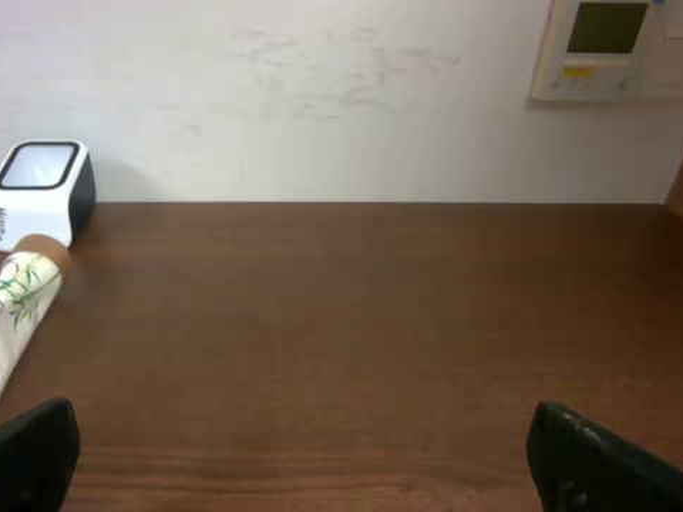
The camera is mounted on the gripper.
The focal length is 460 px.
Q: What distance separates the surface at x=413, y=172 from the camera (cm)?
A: Approx. 64.6 centimetres.
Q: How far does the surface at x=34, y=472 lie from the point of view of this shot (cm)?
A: Approx. 7.6 centimetres.
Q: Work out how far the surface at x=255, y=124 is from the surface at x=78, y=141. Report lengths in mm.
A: Approx. 226 millimetres.
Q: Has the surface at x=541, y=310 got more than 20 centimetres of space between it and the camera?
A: Yes.
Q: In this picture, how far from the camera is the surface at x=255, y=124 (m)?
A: Approx. 0.582 metres.
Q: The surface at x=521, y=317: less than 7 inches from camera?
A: No.
